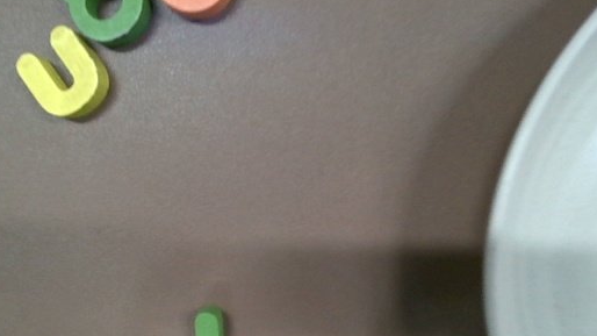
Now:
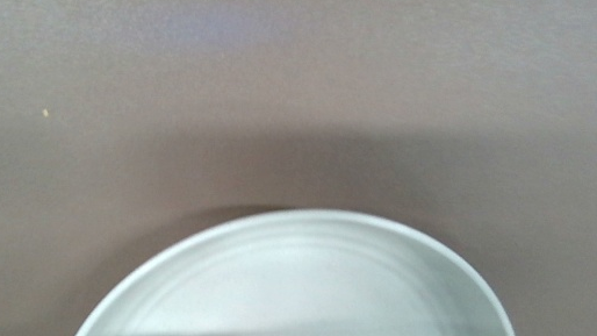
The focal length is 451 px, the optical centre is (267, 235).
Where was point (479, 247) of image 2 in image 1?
out of view
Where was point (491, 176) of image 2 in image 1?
out of view
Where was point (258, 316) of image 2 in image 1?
out of view
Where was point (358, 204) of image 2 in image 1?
out of view
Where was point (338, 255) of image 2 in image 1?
out of view
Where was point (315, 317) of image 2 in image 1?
out of view
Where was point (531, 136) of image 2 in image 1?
out of view
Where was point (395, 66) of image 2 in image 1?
out of view
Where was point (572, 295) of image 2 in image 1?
out of view
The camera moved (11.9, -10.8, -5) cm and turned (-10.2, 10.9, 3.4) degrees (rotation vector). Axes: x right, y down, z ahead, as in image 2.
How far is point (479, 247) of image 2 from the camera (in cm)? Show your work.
In image 1: out of view, so can't triangulate
Depth: about 20.0 cm
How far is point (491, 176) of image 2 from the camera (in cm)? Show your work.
In image 1: out of view, so can't triangulate
Depth: about 19.0 cm
